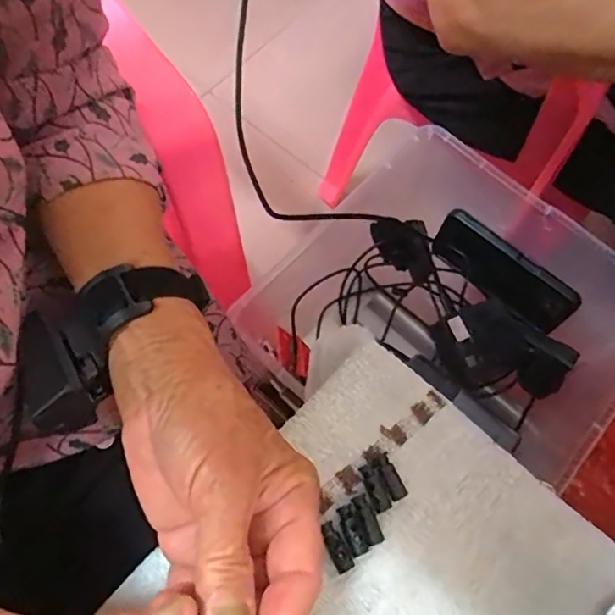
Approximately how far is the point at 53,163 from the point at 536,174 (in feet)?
1.471

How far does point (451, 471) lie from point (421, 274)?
0.364 m

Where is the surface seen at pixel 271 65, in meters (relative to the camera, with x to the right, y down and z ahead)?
(-0.076, -0.511, 1.161)

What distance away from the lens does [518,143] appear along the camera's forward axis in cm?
54.5

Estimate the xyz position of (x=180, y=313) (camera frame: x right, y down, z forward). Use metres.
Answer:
(-0.063, 0.003, 0.273)

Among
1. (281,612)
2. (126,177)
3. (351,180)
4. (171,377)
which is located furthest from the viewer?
(351,180)

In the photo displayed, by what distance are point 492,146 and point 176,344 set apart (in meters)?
0.436

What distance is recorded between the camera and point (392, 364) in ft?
1.026

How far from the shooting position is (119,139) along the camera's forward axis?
1.065 feet

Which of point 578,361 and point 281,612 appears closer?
point 281,612

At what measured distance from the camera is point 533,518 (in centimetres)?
28.4

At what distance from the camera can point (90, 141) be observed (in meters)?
0.314

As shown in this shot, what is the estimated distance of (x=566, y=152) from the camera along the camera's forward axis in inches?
20.41

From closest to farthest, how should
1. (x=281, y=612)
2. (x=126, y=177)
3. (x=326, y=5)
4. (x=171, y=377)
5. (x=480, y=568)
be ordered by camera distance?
(x=281, y=612) → (x=171, y=377) → (x=480, y=568) → (x=126, y=177) → (x=326, y=5)

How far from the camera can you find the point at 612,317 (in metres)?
0.542

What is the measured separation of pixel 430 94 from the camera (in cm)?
56.5

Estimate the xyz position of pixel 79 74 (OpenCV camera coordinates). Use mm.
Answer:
(-131, -133, 314)

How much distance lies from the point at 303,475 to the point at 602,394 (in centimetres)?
46.2

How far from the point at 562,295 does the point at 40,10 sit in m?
0.516

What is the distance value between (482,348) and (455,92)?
26.1 cm

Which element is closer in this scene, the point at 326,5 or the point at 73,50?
the point at 73,50

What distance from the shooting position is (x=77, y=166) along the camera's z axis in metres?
0.306

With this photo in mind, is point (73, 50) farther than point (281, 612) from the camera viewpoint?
Yes
